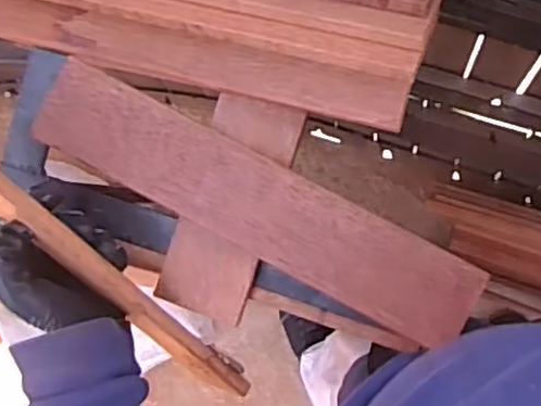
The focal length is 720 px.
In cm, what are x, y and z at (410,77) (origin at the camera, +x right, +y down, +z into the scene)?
(8.8, -7.9, 44.8)

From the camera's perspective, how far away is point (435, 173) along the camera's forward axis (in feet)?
4.336

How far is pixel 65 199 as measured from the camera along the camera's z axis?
522mm

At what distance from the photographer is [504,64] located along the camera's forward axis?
979 mm

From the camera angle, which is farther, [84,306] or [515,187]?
[515,187]

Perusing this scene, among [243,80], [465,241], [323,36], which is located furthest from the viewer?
[465,241]

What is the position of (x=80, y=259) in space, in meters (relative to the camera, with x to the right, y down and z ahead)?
(-0.122, 0.037, 0.476)

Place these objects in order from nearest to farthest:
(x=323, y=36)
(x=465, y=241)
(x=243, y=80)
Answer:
1. (x=323, y=36)
2. (x=243, y=80)
3. (x=465, y=241)

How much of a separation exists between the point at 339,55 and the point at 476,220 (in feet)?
2.706

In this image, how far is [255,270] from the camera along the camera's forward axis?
0.519 m

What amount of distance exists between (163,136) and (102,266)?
10.0 cm

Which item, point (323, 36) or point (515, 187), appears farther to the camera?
point (515, 187)

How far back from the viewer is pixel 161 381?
4.390 feet

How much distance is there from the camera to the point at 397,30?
0.450 meters

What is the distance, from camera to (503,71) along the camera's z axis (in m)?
0.985

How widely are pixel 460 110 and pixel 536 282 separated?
1.266 feet

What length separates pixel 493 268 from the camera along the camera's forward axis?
1.233 metres

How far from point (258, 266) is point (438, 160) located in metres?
0.872

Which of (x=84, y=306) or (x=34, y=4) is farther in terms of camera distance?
(x=34, y=4)

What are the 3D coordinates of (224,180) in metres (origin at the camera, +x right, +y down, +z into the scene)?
(-0.032, -0.016, 0.505)

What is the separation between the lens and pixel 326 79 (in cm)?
49.0

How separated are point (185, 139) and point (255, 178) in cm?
5.7

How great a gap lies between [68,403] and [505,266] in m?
0.941
